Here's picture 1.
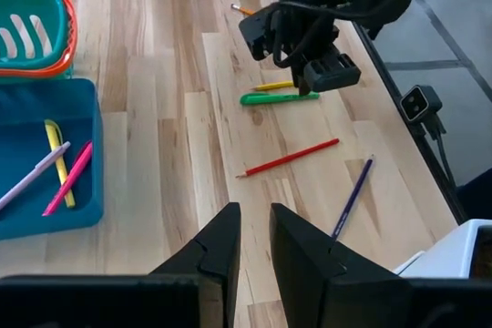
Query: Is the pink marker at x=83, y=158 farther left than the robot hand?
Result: yes
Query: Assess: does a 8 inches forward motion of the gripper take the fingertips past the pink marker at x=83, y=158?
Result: no
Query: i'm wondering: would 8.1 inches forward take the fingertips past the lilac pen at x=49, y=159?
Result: no
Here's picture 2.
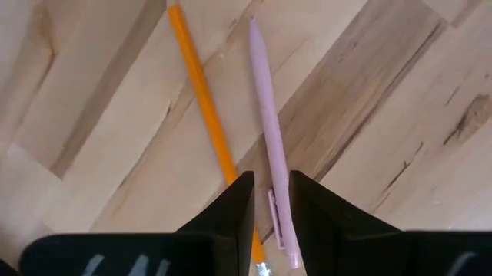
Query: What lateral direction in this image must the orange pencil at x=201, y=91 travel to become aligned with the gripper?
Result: right
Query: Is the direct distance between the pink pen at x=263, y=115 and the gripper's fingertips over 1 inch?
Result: yes
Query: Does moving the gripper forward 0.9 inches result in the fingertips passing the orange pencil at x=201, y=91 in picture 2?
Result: no
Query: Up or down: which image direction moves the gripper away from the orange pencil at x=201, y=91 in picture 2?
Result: down
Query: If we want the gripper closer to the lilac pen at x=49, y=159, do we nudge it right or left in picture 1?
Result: left
